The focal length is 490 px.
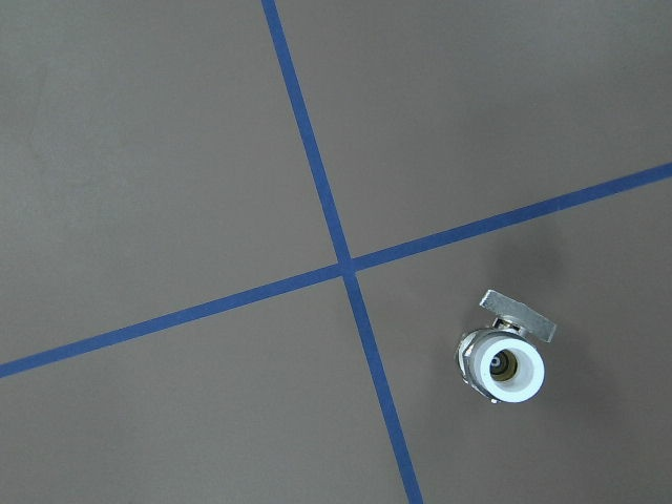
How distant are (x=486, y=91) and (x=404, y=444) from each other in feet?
0.885

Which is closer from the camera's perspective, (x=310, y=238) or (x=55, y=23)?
(x=310, y=238)

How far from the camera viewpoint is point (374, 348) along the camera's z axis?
0.362 metres

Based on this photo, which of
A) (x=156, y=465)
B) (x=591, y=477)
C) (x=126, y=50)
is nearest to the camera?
(x=591, y=477)

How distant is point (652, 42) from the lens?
360mm

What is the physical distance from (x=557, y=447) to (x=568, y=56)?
288 millimetres

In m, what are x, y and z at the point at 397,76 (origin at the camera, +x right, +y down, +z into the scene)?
(0.047, -0.137, 0.375)

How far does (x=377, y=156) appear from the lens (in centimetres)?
37.2

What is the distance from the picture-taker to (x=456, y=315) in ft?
1.177

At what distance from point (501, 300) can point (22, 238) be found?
0.370 meters

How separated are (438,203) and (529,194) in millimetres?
67

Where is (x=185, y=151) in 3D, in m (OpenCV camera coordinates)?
(-0.119, -0.081, 0.386)

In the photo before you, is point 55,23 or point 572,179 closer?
point 572,179

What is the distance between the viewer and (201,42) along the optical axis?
391 millimetres

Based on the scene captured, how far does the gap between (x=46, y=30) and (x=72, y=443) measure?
1.105 feet

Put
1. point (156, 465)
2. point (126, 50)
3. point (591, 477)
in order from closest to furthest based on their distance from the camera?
point (591, 477) → point (156, 465) → point (126, 50)

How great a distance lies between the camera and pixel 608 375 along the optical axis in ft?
1.137

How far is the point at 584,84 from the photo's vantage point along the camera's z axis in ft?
1.188

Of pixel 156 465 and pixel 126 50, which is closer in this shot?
pixel 156 465

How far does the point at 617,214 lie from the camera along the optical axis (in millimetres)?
353

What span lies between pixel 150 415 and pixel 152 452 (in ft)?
0.091

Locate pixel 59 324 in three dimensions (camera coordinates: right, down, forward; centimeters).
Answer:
(-21.9, 5.6, 38.5)

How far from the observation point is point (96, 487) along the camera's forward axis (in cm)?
37.4
